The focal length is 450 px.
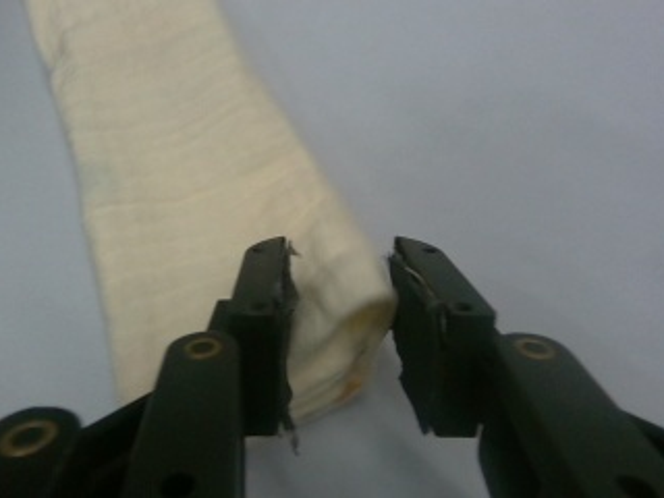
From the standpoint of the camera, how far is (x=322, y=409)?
0.416ft

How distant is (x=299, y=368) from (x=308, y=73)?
12.5 cm

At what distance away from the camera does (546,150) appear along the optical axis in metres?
0.155

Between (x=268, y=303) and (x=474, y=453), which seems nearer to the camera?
(x=268, y=303)

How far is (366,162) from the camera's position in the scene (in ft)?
0.521

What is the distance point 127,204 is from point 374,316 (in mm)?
106

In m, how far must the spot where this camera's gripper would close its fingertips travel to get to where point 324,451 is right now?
0.053

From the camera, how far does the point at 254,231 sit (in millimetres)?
135

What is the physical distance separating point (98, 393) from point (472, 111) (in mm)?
154

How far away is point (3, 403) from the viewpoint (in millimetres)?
135

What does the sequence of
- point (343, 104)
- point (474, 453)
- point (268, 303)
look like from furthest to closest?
1. point (343, 104)
2. point (474, 453)
3. point (268, 303)

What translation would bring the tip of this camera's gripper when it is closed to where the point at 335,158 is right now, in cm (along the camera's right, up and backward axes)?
(0.0, 3.8, -4.8)

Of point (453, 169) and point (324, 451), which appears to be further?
point (453, 169)

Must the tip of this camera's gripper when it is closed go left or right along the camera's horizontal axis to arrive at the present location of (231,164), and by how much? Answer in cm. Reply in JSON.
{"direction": "left", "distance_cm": 3.7}

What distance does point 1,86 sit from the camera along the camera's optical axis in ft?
0.629

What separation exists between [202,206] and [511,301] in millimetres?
101

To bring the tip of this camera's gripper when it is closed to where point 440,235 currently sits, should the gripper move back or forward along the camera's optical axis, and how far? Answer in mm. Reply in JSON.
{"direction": "forward", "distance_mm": 33}

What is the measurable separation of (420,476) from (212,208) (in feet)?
0.332

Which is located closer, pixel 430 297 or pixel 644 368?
pixel 430 297

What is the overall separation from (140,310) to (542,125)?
14.5cm

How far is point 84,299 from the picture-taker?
0.481ft

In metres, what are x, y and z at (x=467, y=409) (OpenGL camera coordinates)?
(0.022, -0.026, -0.075)

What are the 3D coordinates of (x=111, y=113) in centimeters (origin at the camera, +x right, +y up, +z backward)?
(-8.9, 5.5, -17.5)

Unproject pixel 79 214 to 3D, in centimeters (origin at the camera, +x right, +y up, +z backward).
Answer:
(-9.3, 1.3, -16.1)

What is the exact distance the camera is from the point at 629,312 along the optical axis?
0.433ft

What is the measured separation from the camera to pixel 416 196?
152mm

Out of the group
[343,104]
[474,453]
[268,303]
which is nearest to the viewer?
[268,303]
